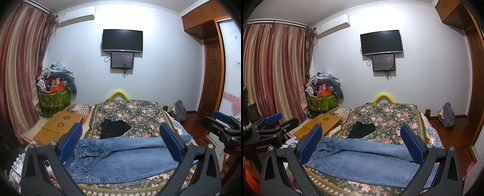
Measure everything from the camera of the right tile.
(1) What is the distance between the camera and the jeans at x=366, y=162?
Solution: ~1.1 ft.
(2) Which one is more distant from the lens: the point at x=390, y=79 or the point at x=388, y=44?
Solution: The point at x=390, y=79.
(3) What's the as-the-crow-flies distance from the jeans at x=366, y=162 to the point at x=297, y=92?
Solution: ~6.3 ft.
